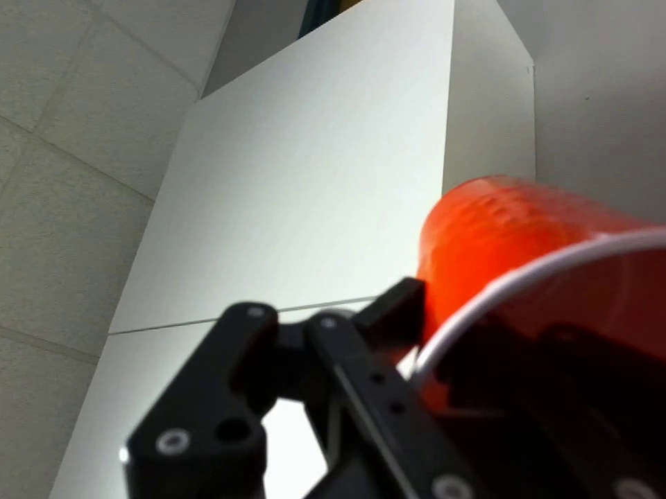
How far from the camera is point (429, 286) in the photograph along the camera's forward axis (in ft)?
0.504

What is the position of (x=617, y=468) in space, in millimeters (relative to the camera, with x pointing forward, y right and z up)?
(74, 41, -31)

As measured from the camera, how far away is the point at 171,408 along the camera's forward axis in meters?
0.092

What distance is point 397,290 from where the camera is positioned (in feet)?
0.503

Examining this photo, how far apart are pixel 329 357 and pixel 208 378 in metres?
0.026

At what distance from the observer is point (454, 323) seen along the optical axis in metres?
0.112

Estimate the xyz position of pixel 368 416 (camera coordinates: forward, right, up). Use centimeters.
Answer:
(8.8, 0.6, -2.9)

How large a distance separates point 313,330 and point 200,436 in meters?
0.042

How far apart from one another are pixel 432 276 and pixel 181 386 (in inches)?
3.36

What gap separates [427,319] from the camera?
130 mm

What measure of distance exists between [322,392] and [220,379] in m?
0.029

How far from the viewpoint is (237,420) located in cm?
9.0

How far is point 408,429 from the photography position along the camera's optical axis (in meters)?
0.082

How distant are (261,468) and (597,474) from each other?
0.173ft

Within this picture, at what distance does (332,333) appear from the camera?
0.390ft

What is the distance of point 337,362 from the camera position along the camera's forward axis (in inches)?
4.30

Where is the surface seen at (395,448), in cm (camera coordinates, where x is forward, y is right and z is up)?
(7.8, 0.9, -3.0)
